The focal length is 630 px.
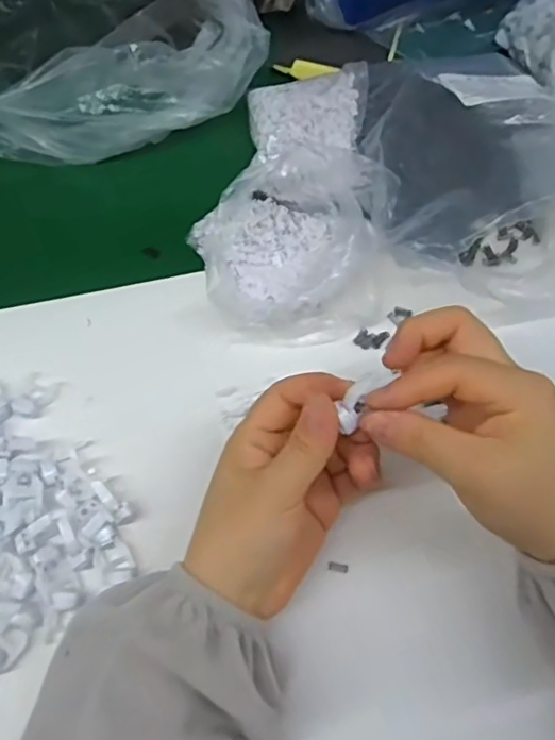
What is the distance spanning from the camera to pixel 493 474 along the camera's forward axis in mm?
289

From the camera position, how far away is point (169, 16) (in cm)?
47.0

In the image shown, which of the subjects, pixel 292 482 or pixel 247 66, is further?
pixel 247 66

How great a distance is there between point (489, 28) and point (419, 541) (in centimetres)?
44.0

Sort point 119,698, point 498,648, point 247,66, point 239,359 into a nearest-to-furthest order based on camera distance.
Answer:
point 119,698 → point 498,648 → point 239,359 → point 247,66

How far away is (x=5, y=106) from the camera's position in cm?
42.3

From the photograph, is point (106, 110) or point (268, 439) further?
point (106, 110)

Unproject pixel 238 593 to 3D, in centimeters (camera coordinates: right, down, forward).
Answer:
(-1.9, 10.3, 30.0)

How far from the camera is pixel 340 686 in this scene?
1.154ft

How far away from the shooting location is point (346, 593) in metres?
0.363

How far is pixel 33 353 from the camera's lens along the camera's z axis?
1.341ft

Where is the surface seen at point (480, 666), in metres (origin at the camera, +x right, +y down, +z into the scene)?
(0.106, 0.154, 0.348)

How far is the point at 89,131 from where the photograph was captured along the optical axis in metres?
0.454

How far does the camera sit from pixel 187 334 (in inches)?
16.22

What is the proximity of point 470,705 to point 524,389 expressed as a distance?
6.88 inches

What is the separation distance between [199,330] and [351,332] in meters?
0.100

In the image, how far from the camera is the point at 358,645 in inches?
14.08

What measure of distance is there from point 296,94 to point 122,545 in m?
0.332

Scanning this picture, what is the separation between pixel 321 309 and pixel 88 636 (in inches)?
9.05

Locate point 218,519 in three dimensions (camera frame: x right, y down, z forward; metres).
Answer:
(-0.029, 0.070, 0.305)

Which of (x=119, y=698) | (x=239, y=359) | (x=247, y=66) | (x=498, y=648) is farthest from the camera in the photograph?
(x=247, y=66)

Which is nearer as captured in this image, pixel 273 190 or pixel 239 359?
pixel 239 359

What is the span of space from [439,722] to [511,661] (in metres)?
0.049
